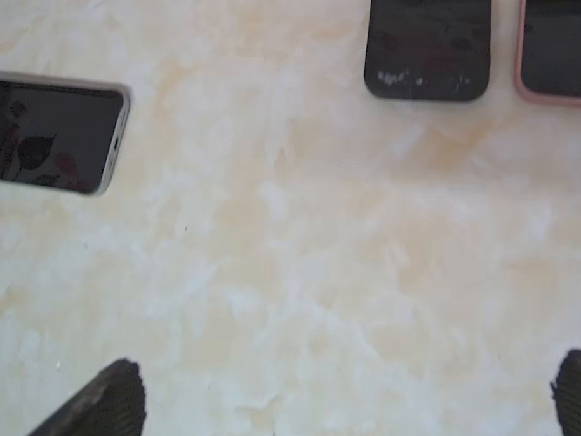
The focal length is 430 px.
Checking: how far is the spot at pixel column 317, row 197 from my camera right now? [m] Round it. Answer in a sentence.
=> The z-distance from the camera to the spot at pixel column 317, row 197 is 0.26 metres.
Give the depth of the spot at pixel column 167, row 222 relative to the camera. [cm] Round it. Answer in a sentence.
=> The range from the camera to the spot at pixel column 167, row 222 is 29 centimetres.
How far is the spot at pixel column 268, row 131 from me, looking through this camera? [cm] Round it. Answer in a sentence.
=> The spot at pixel column 268, row 131 appears at a camera distance of 27 centimetres.
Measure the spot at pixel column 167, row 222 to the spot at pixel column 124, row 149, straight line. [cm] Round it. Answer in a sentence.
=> The spot at pixel column 124, row 149 lies at a distance from the spot at pixel column 167, row 222 of about 6 centimetres.
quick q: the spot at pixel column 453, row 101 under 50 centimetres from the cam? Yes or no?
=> Yes
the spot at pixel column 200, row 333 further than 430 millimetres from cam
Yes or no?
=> No
